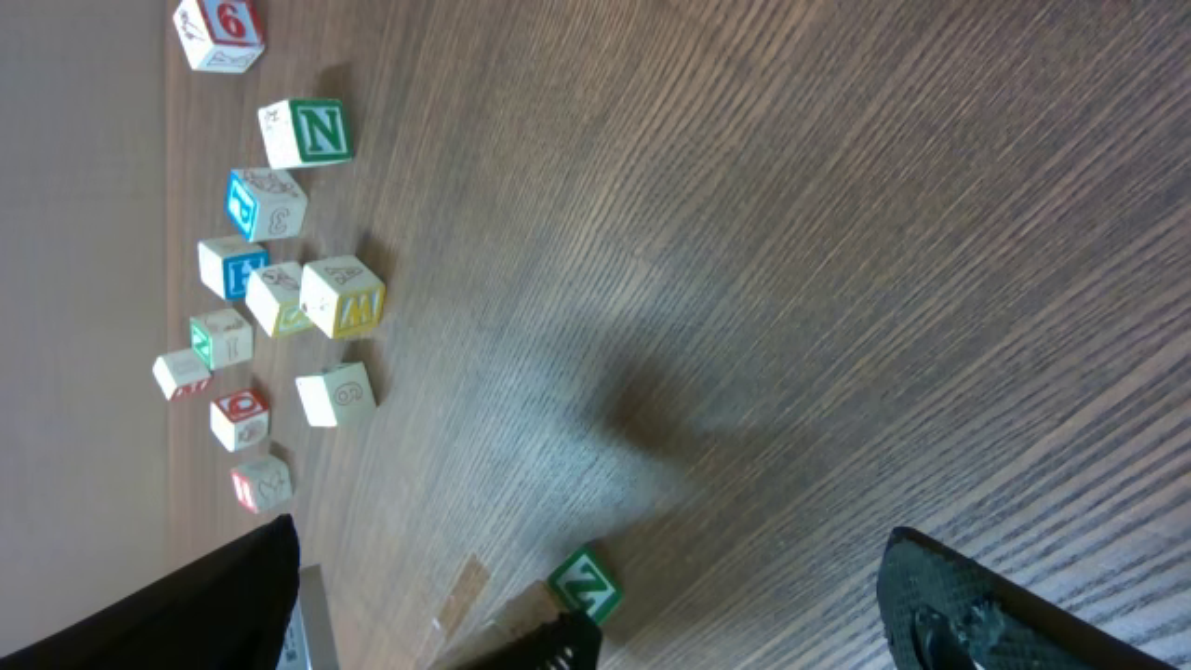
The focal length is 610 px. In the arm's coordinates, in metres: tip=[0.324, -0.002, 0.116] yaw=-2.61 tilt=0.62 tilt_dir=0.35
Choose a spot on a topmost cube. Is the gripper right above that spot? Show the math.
Topmost cube: pixel (226, 34)
Where the gripper would land: (821, 341)
Gap right in the picture ≈ -0.315 m
Gap up in the picture ≈ 0.114 m
Picture right, in the arm's axes = (cos(yaw), sin(yaw)) = (cos(-2.61), sin(-2.61)) = (-0.862, -0.507)
Picture up, in the arm's axes = (-sin(yaw), cos(yaw)) = (0.507, -0.862)
Move = gap right * picture right + gap up * picture up = -0.315 * (-0.862, -0.507) + 0.114 * (0.507, -0.862) = (0.329, 0.061) m
New position = tip + move = (0.324, -0.002) + (0.329, 0.061) = (0.653, 0.059) m
Distance to move = sqrt(0.329^2 + 0.061^2) = 0.335 m
Lined up (within 0.02 m)? 0.335 >= 0.02, so no
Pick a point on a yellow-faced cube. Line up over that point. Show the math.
Yellow-faced cube: pixel (341, 298)
Where the gripper would land: (821, 341)
Gap right in the picture ≈ -0.227 m
Gap up in the picture ≈ -0.016 m (measured parallel to the ground, though from here the point appears above the landing spot)
Picture right, in the arm's axes = (cos(yaw), sin(yaw)) = (cos(-2.61), sin(-2.61)) = (-0.862, -0.507)
Picture up, in the arm's axes = (-sin(yaw), cos(yaw)) = (0.507, -0.862)
Move = gap right * picture right + gap up * picture up = -0.227 * (-0.862, -0.507) + (-0.016) * (0.507, -0.862) = (0.188, 0.129) m
New position = tip + move = (0.324, -0.002) + (0.188, 0.129) = (0.512, 0.127) m
Distance to move = sqrt(0.188^2 + 0.129^2) = 0.228 m
Already lined up (within 0.02 m)? 0.228 >= 0.02, so no
